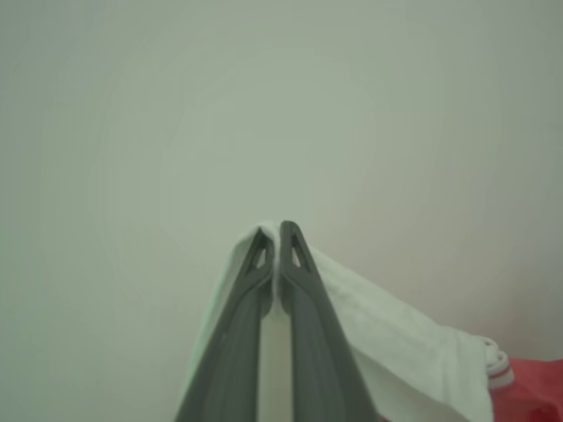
**Question:** Estimate how far from the lens point 476,309 is. I need it in centimeters. Reply in plain English.
**Answer:** In camera coordinates, point 476,309 has a depth of 30 cm.

**Question:** What distance is point 504,119 from the camera at in centimeters? Reply in plain English.
**Answer:** The distance between the lens and point 504,119 is 34 cm.

**Question:** Which is closer to where the photo was taken from, point 87,289 or point 442,172? Reply in plain English.
**Answer:** Of point 87,289 and point 442,172, the one in front from the camera's view is point 87,289.

**Question:** Find the depth of point 538,297. I need it in centimeters. Reply in plain English.
**Answer:** From the viewpoint of this photo, point 538,297 is 33 cm away.

**Question:** Quick one: depth of point 357,104 in centimeters? Reply in plain English.
**Answer:** Point 357,104 lies at roughly 28 cm from the camera.

**Question:** Quick one: depth of point 37,19 in centimeters? Reply in plain English.
**Answer:** Judging by eye, point 37,19 is 26 cm from the camera.

